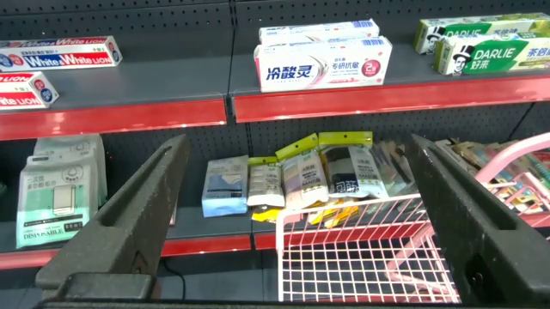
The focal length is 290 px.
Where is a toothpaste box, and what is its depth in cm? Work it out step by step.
Position in the image: (81, 52)
Edge pixels: (59, 39), (61, 68)
Size in the image = sqrt((61 - 59)^2 + (68 - 39)^2) = 29 px
Actual size: about 5.0 cm
Depth = focal length * actual size / size in the image = 290 * 5.0 / 29 = 50.0 cm
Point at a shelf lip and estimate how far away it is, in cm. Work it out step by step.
Position in the image: (473, 93)
Edge pixels: (391, 85), (392, 111)
Size in the image = sqrt((392 - 391)^2 + (111 - 85)^2) = 26 px
Actual size: about 3.9 cm
Depth = focal length * actual size / size in the image = 290 * 3.9 / 26 = 43.5 cm
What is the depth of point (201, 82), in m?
0.458
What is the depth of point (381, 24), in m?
0.633
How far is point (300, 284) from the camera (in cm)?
100.9
